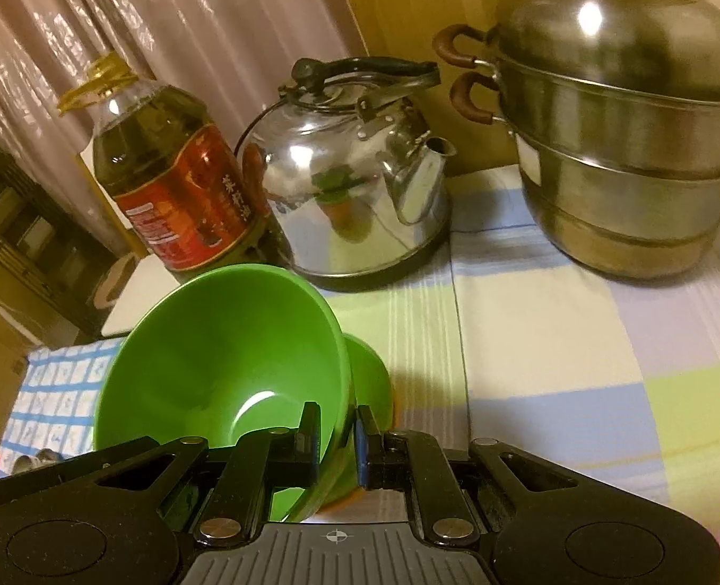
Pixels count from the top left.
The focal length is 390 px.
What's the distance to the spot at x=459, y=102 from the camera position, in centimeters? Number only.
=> 38.8
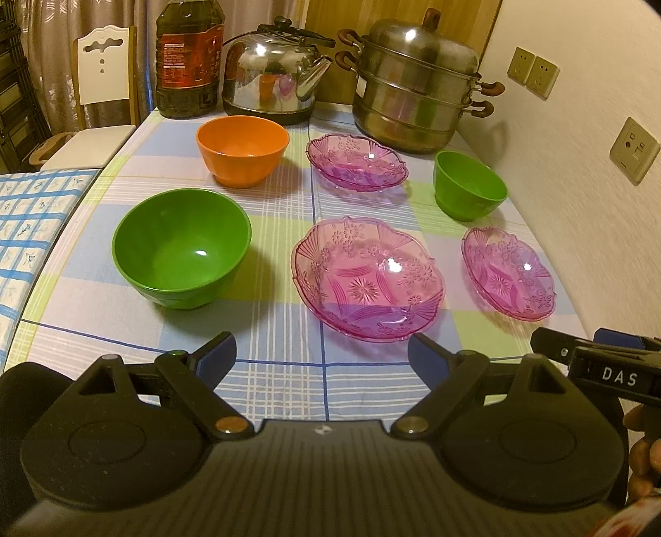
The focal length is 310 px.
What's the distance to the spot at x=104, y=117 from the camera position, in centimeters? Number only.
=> 139.9
